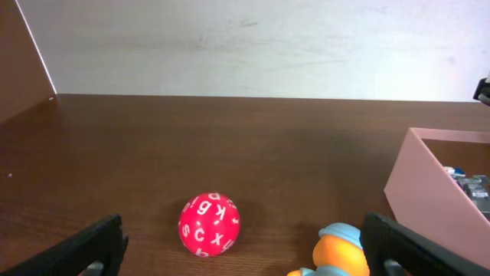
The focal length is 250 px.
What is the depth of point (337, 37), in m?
0.543
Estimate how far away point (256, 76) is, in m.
0.600
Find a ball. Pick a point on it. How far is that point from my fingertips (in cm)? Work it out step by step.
Where the fingertips would meet: at (243, 226), depth ≈ 9.5 cm
Ball: at (210, 217), depth ≈ 23.9 cm
Forward = object depth − fingertip depth = 23.9 − 9.5 = 14.4 cm
Right of the fingertips ≈ -3.4 cm
Down from the fingertips ≈ 4.2 cm
Distance = √(forward² + right² + down²) = √(14.4² + (-3.4)² + 4.2²) = 15.4 cm
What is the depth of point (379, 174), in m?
0.373
